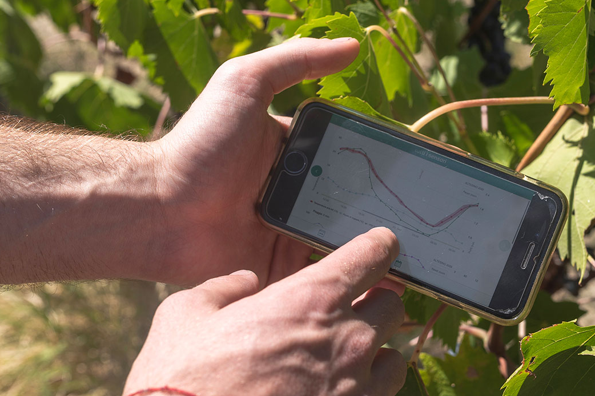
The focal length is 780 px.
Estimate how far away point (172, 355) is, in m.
0.33
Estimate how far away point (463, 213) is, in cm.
39.1
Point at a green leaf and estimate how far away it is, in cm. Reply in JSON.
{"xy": [586, 388], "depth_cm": 35.1}
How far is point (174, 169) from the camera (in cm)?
40.7
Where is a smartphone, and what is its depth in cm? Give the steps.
Location: (419, 204)
Opposite edges: (281, 151), (547, 263)
Apparent size = √((547 − 281)² + (263 − 151)²) = 289 px
Actual size ≈ 14.6 cm
Depth = focal length × actual size / apparent size = 780 × 14.6 / 289 = 39.4 cm
